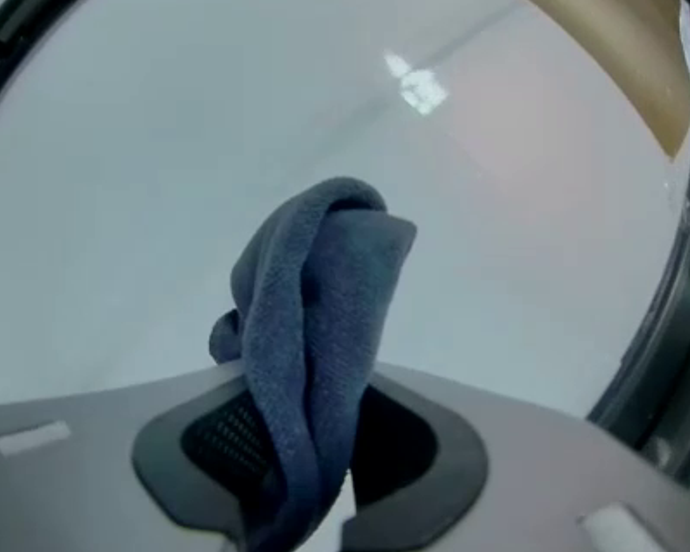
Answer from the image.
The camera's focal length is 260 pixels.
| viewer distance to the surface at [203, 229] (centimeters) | 15.1 |
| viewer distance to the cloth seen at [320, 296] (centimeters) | 7.7 |
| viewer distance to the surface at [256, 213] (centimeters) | 15.1 |
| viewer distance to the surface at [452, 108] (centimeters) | 14.9 |
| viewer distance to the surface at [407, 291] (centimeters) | 15.7 |
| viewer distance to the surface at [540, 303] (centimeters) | 16.0 |
